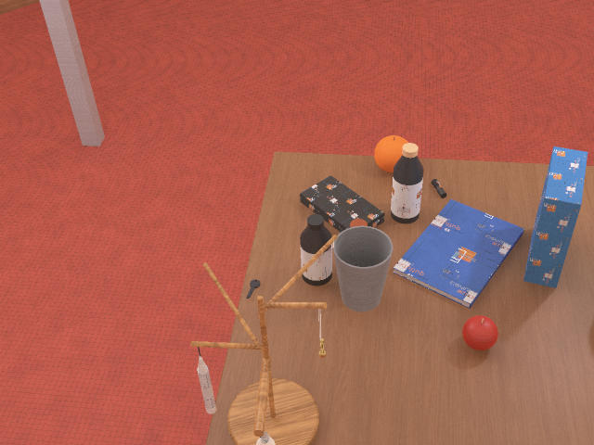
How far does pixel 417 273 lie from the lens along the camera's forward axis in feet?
4.603

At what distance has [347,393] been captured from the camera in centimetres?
123.2

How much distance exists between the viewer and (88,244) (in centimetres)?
256.7

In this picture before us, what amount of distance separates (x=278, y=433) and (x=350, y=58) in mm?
2477

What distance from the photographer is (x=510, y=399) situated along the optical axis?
121.2 centimetres

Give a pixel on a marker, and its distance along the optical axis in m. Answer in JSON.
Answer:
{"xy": [206, 387], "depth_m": 1.080}

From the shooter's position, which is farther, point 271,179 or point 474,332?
point 271,179

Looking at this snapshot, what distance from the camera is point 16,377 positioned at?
7.124 feet

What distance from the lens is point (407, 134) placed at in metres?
2.950

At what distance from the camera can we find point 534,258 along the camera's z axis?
1349mm

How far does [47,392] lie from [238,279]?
0.669 m

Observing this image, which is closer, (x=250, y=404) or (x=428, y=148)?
(x=250, y=404)

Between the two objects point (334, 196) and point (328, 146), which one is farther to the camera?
point (328, 146)

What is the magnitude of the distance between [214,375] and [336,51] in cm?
182.7

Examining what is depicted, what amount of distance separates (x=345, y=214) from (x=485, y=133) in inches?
62.90

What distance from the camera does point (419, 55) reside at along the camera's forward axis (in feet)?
11.095

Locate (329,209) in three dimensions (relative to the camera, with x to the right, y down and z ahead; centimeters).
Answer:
(6.6, -2.8, 152.6)

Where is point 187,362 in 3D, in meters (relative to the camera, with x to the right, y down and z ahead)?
(-0.320, 0.413, 2.186)
